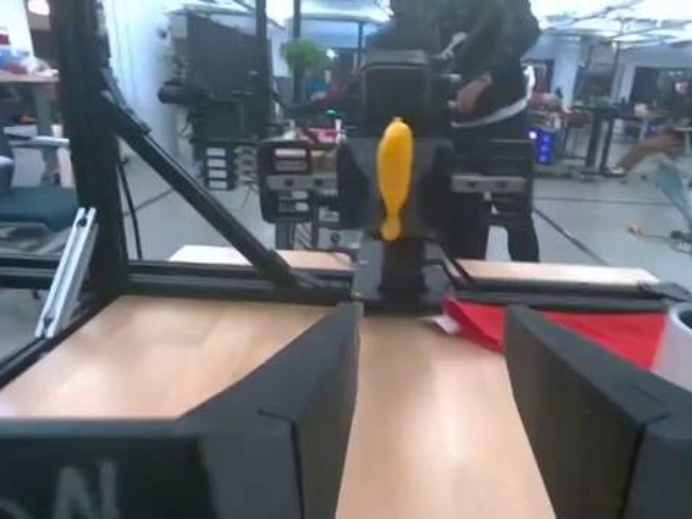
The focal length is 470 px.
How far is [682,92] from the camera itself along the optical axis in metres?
4.102

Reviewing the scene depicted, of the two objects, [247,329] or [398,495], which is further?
[247,329]

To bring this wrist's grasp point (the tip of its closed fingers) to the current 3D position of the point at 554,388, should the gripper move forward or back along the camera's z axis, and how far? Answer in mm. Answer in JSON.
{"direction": "back", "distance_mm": 30}

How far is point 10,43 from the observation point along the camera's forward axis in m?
4.201

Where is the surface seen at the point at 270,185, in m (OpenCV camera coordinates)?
(-0.051, -0.050, 0.323)

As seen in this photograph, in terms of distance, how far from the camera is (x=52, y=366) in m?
0.451

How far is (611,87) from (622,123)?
1.189ft

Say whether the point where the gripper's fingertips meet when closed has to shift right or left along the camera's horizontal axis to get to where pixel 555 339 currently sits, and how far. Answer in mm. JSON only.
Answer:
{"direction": "right", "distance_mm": 19}

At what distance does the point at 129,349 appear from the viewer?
482 mm

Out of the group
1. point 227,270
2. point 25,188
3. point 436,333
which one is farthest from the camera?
point 25,188

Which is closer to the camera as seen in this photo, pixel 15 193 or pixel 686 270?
pixel 15 193

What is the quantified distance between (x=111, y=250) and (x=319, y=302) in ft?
0.832

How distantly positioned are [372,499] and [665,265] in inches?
137.64

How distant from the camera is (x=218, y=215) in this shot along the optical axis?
559mm

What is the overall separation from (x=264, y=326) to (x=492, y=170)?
31.6cm

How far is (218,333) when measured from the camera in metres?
0.511

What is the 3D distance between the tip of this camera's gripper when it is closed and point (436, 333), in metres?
0.425

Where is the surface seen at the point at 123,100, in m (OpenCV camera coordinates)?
(-0.244, -0.175, 0.533)

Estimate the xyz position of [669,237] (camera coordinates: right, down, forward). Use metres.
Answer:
(2.633, -0.183, 3.604)

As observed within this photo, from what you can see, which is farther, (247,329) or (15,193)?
(15,193)

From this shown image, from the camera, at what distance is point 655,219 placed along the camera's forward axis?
4.012 metres

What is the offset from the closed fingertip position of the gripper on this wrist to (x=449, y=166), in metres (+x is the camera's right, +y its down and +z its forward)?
(0.047, -0.078, 0.188)

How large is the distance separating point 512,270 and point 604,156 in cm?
466.1

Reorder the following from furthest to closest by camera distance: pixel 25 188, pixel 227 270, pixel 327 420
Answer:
pixel 25 188 > pixel 227 270 > pixel 327 420

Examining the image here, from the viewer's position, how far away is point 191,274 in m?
0.624

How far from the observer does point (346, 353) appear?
8.9 cm

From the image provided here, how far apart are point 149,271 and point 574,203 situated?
451.8 cm
